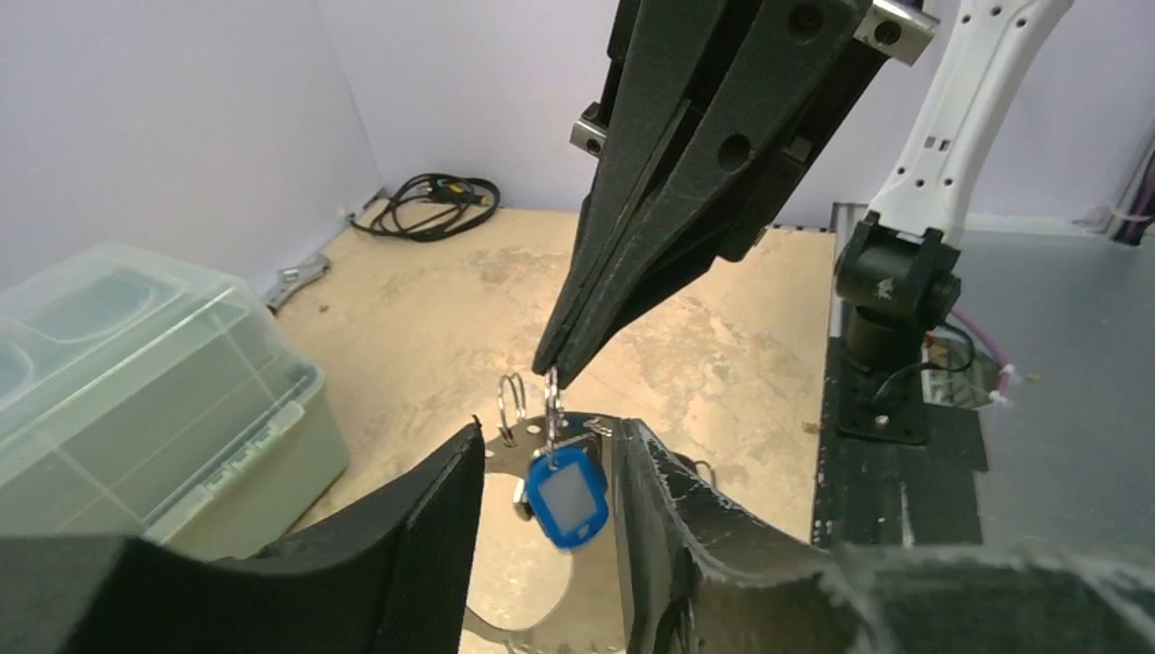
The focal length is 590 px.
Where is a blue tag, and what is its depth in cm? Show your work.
Location: (563, 480)
Edges: (549, 456), (591, 538)
Size in pixels = sqrt((591 - 549)**2 + (538 - 456)**2) = 92 px
Real size ~ 2.6 cm
Depth = focal length * real size / size in pixels = 590 * 2.6 / 92 = 16.7 cm
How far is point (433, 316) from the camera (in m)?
0.70
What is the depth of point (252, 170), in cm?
77.2
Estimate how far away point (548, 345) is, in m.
0.17
